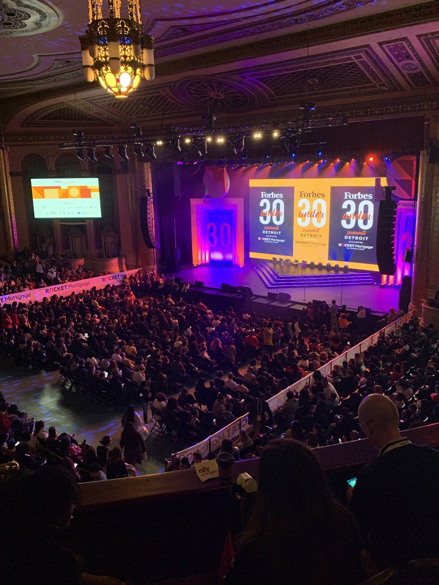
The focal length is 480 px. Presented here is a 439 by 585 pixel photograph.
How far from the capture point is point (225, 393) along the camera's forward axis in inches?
327

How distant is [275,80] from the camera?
43.7ft

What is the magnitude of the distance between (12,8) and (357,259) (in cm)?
1372

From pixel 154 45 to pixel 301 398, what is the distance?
28.3ft

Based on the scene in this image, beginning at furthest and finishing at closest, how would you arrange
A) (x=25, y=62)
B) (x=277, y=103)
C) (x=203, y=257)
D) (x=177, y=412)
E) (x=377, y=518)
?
1. (x=203, y=257)
2. (x=277, y=103)
3. (x=25, y=62)
4. (x=177, y=412)
5. (x=377, y=518)

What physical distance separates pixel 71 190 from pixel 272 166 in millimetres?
8761

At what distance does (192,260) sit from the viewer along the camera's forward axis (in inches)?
906

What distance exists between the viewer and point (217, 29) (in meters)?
9.88

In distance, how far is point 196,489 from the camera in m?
2.22

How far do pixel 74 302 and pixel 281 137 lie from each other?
7856 millimetres

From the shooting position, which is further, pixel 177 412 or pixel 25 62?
pixel 25 62

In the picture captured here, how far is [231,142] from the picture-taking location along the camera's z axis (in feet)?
47.1

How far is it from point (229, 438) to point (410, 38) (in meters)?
8.72

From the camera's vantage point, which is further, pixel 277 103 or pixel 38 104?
pixel 38 104

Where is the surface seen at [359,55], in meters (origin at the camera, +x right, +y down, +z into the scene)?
(3.23, -5.46, 10.87)

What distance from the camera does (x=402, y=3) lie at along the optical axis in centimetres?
844

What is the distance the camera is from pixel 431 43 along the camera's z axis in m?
9.81

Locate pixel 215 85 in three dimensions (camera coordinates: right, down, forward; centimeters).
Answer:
(-11, -622, 1426)

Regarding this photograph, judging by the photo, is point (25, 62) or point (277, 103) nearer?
point (25, 62)

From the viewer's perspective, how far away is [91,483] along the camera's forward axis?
2338 mm

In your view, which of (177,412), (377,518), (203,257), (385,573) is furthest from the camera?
(203,257)

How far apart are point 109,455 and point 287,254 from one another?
15.1 m

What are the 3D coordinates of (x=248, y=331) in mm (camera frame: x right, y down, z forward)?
(735, 989, 12178)
